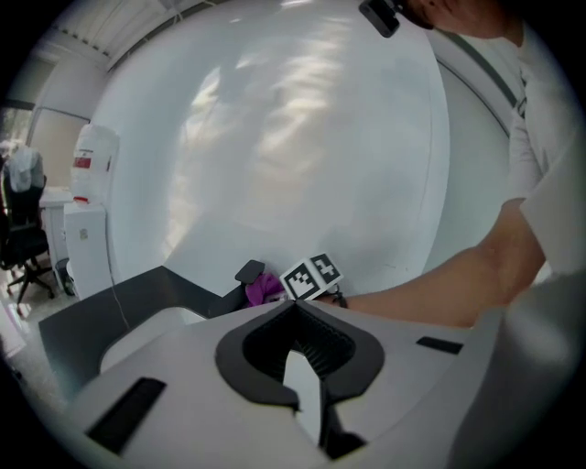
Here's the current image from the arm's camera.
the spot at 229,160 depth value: 35 cm
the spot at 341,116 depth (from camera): 30 cm
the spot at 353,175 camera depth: 33 cm
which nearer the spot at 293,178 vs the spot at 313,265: the spot at 313,265
